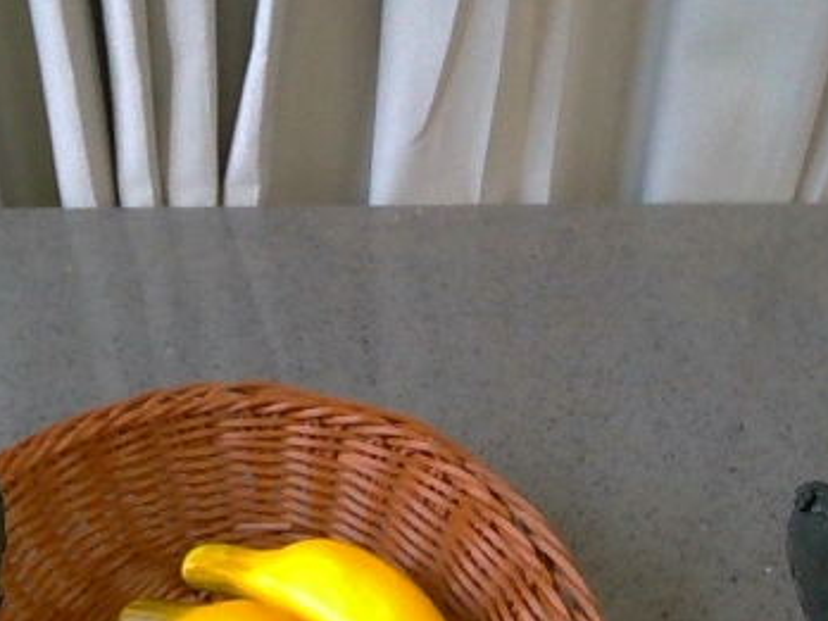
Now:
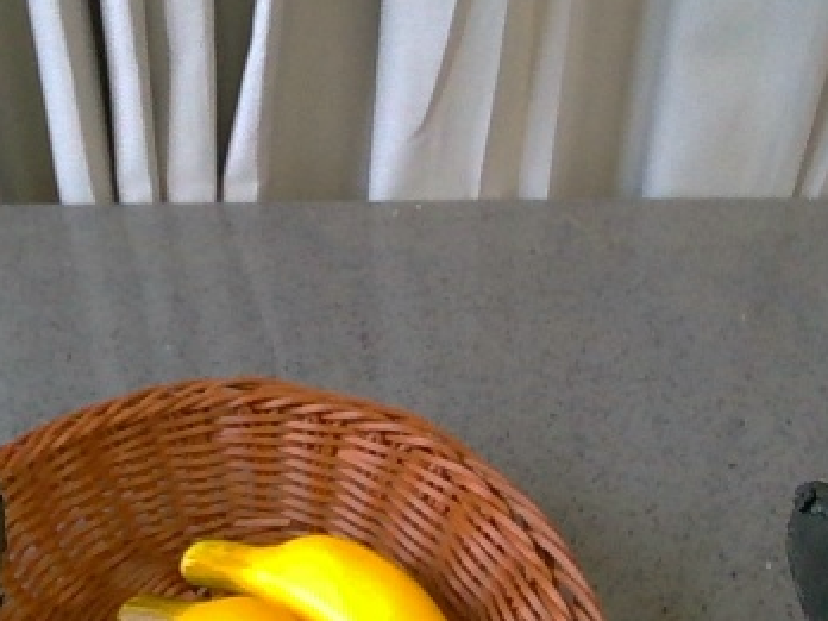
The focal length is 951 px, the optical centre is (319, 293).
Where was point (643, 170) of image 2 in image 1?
[644, 174]
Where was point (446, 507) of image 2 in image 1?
[447, 512]
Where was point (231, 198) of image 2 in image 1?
[232, 202]
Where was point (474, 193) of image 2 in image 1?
[475, 198]
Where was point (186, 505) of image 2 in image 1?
[188, 509]
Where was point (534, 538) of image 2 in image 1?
[534, 542]
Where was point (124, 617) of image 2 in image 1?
[126, 620]
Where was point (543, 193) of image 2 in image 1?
[544, 198]
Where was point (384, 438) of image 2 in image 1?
[385, 443]
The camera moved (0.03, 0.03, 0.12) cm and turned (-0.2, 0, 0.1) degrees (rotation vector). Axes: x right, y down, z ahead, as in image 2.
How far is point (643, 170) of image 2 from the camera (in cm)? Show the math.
Same point in image 1: (644, 174)
Lens distortion: small
Without the rotation = (644, 174) rotated by (0.2, 0, -0.1) degrees = (644, 170)
Disparity in x = 644 - 643 = 1 px, too small to triangulate
Depth by eye ~ 65.0 cm
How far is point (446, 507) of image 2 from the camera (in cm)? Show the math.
Same point in image 1: (447, 512)
Lens distortion: small
Without the rotation = (447, 512) rotated by (0.2, 0, -0.1) degrees = (447, 508)
Disparity in x = 447 - 446 = 1 px, too small to triangulate
Depth by eye ~ 34.7 cm
